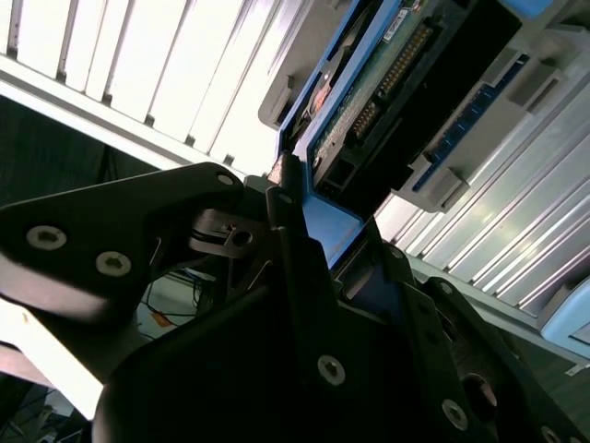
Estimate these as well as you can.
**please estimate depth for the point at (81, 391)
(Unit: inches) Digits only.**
3

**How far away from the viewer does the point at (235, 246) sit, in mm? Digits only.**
113

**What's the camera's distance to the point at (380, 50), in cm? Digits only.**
13

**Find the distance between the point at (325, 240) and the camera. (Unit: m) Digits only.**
0.14

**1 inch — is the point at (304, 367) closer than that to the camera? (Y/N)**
N.

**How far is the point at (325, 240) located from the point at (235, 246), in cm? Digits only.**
4

